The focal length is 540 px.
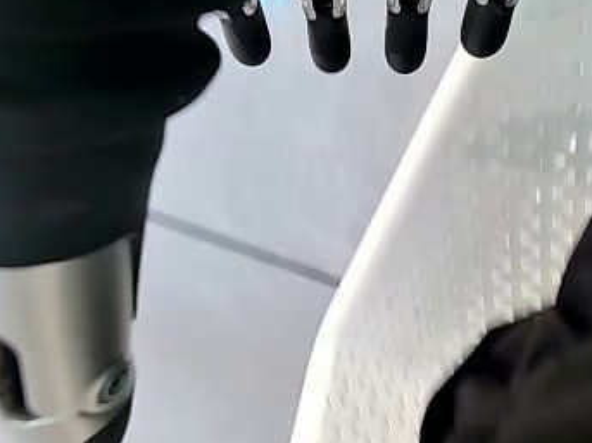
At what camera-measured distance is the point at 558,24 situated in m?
0.207

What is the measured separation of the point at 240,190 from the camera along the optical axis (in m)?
0.495

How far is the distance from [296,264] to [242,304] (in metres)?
0.078

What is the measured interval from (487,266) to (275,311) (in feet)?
1.079

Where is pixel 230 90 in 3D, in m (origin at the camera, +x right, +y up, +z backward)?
(-0.052, 0.107, -0.450)

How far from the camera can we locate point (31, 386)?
90mm

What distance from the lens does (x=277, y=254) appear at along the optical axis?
1.706ft

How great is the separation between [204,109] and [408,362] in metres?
0.287

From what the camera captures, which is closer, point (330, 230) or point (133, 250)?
point (133, 250)

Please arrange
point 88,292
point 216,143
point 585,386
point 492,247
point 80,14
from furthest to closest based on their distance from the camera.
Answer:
point 216,143 → point 492,247 → point 585,386 → point 88,292 → point 80,14

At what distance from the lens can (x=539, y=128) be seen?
0.729ft

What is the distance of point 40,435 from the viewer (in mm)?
98

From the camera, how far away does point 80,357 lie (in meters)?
0.090

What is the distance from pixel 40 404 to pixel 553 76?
208 mm

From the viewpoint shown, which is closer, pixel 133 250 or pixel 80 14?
pixel 80 14

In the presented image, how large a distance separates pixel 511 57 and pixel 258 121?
0.269m

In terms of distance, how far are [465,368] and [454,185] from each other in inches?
3.44

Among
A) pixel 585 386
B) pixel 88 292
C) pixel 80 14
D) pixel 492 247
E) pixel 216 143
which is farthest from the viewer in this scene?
pixel 216 143

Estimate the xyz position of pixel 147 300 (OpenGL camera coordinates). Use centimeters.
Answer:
(-14.9, -8.0, -58.1)

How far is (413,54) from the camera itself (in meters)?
0.162

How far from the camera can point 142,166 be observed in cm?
7.8

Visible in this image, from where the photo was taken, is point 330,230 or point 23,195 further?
point 330,230

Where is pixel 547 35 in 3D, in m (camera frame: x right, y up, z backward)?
(0.101, 0.075, -0.210)
